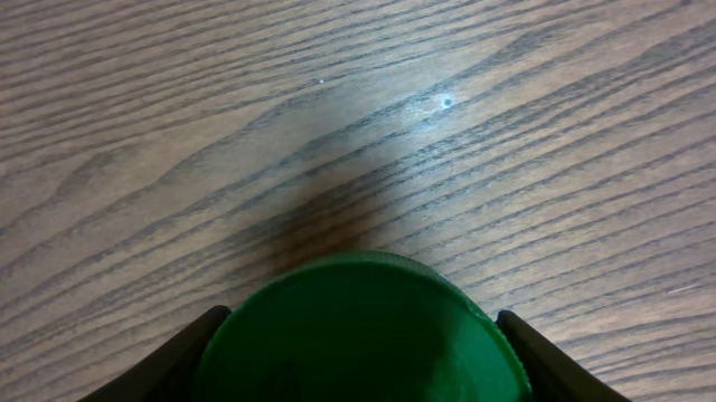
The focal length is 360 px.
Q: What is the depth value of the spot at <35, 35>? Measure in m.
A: Around 0.145 m.
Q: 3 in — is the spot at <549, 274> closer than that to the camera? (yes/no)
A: No.
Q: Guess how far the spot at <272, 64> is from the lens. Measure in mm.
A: Estimated at 145 mm.
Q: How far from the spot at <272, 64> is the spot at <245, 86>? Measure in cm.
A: The distance is about 1.4 cm.
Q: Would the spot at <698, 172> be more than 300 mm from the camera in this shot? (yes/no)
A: No.
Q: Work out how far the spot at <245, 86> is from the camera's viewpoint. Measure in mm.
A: Maybe 146 mm.
